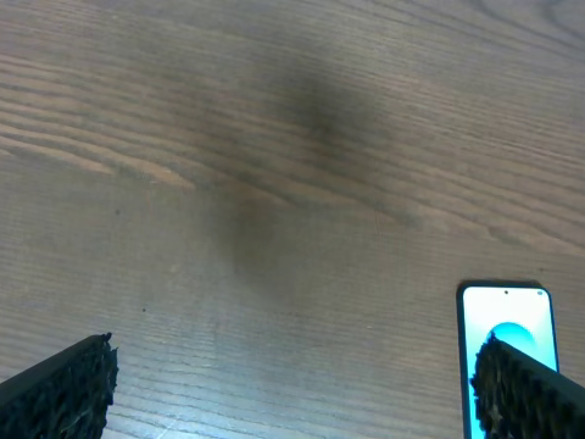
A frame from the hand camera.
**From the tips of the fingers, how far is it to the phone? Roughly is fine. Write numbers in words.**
ten inches

